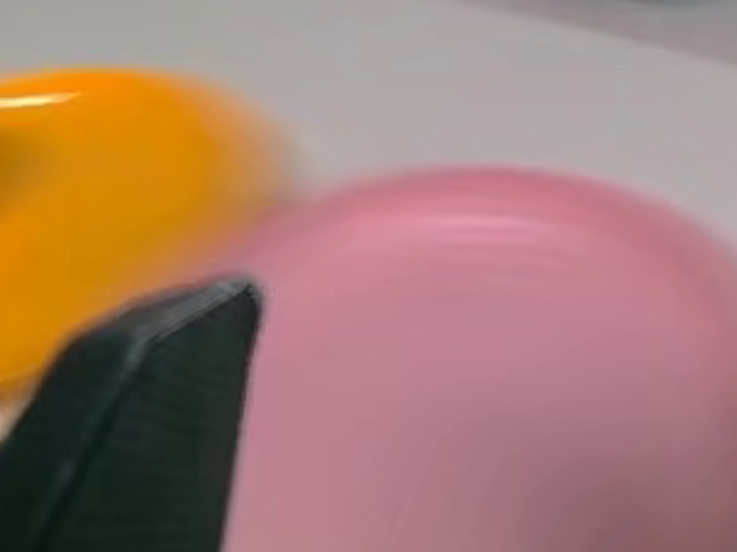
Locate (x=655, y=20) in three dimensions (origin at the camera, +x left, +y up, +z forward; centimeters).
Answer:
(-13.9, 12.4, 44.9)

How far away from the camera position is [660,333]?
0.275 meters

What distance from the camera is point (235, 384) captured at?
0.309ft

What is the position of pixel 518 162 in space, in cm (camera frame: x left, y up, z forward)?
(-5.8, 4.4, 36.7)

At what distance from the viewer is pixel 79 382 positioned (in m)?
0.072

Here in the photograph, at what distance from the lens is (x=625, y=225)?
0.999 feet

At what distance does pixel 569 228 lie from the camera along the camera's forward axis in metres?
0.316

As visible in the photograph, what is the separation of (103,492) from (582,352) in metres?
0.227

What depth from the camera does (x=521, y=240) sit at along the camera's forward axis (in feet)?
1.057

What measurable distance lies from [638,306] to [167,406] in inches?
9.07

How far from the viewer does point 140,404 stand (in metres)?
0.072

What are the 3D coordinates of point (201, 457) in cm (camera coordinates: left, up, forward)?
(1.4, -1.5, 8.4)

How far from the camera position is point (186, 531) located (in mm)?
80

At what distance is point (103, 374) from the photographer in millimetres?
73

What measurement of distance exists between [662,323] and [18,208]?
25.3 centimetres
